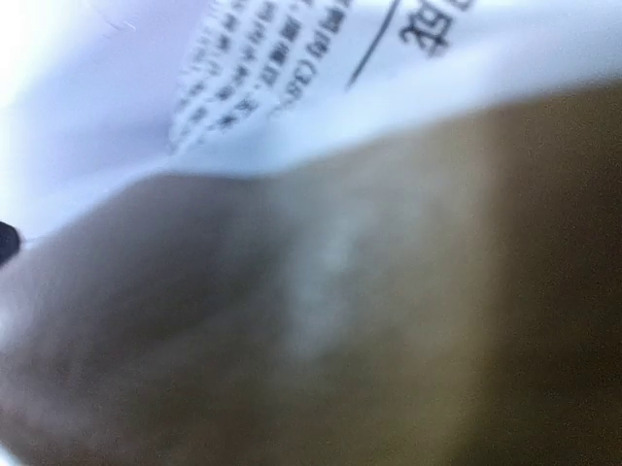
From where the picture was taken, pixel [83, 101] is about 400 millimetres away.
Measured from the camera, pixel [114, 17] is 358 millimetres away.
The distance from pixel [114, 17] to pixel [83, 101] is 139 millimetres.
